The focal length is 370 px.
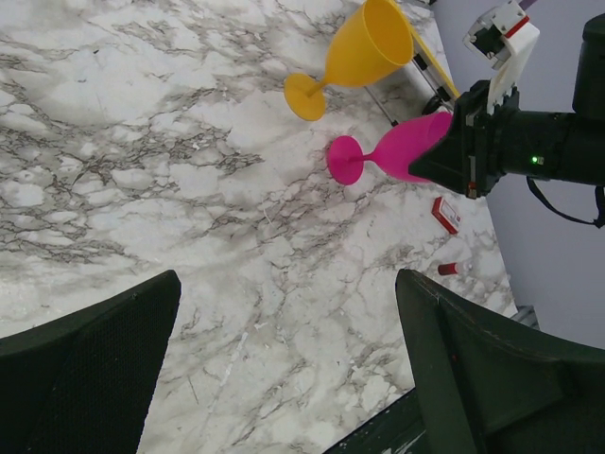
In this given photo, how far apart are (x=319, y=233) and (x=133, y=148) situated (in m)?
0.254

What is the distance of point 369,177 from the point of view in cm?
60.2

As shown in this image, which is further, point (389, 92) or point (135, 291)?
point (389, 92)

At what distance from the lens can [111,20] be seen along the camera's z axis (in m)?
0.401

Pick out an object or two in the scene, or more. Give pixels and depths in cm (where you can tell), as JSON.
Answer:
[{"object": "small red-and-white box", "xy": [444, 214], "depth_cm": 68.6}, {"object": "pink wine glass", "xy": [397, 151]}]

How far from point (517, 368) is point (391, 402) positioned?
53.1 cm

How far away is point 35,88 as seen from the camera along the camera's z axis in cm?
34.7

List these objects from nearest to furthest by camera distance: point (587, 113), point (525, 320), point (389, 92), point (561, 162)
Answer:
point (587, 113)
point (561, 162)
point (389, 92)
point (525, 320)

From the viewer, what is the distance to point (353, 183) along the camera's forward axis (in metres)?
0.570

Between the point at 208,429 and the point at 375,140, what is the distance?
19.29 inches

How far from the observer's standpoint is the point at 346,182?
0.561 metres

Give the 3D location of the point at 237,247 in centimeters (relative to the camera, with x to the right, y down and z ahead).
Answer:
(-8.1, 1.8, 44.1)

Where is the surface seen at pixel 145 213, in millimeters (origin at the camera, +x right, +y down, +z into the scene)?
(-168, -20, 385)

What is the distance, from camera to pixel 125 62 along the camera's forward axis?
401mm

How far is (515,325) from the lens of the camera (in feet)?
0.290

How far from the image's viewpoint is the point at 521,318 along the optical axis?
31.61 inches

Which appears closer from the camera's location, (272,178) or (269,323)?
(269,323)

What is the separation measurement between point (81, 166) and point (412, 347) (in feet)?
1.174
